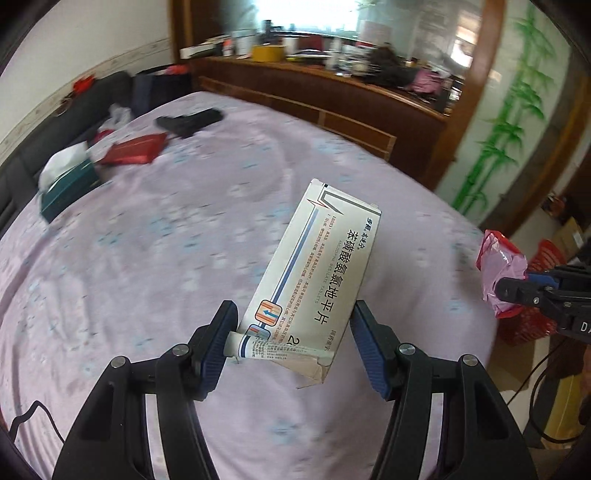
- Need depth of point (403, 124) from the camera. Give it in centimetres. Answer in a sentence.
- The camera is separated from point (403, 124) by 43.8 cm.
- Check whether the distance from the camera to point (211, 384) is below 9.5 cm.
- yes
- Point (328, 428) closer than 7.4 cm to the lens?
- no
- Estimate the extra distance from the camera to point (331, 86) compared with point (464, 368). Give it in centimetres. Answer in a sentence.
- Taking point (464, 368) as the reference, point (331, 86) is farther away by 41.1 cm.
